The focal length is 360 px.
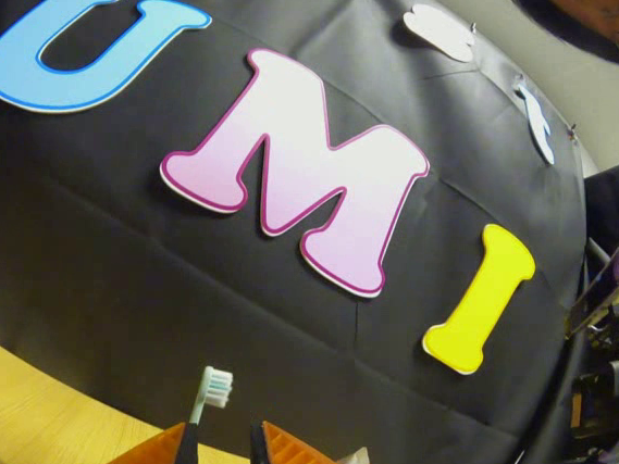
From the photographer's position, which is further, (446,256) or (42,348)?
(446,256)

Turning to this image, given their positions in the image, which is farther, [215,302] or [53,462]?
[215,302]

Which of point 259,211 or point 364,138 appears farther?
point 364,138

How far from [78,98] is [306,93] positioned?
1.075 ft

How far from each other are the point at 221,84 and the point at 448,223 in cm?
44.5

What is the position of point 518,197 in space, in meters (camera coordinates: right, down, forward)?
(0.460, -0.098, 0.659)

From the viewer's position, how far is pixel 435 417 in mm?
542

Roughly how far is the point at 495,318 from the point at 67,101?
0.815 metres

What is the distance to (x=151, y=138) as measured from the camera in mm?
401

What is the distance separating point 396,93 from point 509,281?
0.452 meters

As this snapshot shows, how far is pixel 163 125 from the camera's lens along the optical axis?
1.340 feet

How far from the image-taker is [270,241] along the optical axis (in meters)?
0.452

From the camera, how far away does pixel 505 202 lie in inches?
25.44

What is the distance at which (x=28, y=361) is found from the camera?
0.322 metres

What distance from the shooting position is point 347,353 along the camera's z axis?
48.0cm

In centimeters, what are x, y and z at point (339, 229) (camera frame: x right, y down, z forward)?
(4.4, -0.4, 49.3)

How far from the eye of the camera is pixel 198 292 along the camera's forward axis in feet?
1.347
